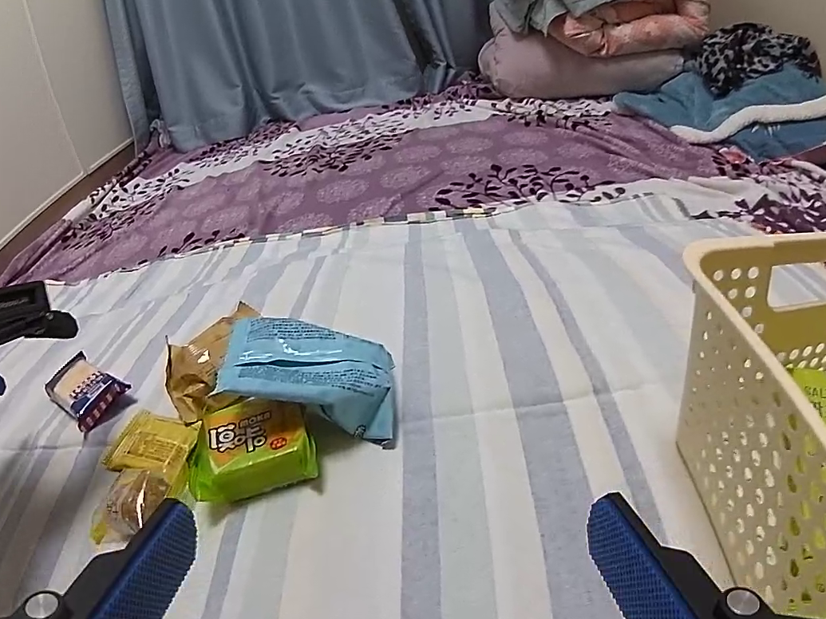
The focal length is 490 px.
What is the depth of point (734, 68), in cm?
76.9
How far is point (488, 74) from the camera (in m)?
1.23
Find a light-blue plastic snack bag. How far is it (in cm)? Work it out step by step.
Pixel: (294, 361)
Endpoints: (229, 345), (394, 398)
Size in the image = sqrt((394 - 229)^2 + (398 - 345)^2) = 173 px
Actual size ≈ 10.3 cm
Depth = focal length * actual size / size in the image = 490 * 10.3 / 173 = 29.2 cm
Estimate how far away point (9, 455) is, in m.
0.33
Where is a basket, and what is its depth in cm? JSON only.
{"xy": [733, 426], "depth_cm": 16.0}
